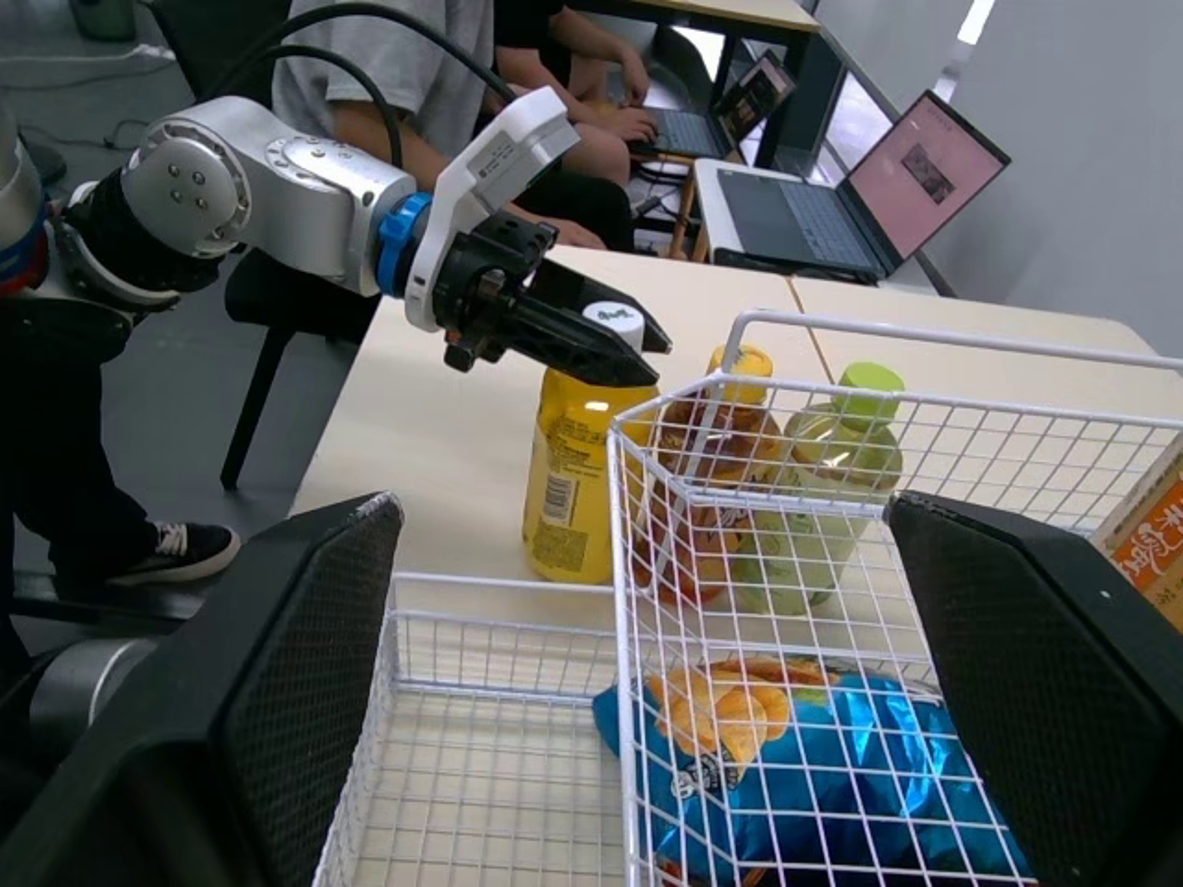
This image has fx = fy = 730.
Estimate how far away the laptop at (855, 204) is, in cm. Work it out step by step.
True size: about 36.2 cm
Edge pixels: (744, 248), (997, 149)
Size in pixels = sqrt((997 - 744)^2 + (248 - 149)^2) = 272 px
Depth = focal length * true size / size in pixels = 730 * 36.2 / 272 = 97.2 cm
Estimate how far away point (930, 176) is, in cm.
103.2
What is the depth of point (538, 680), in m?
0.37
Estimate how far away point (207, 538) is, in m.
1.21
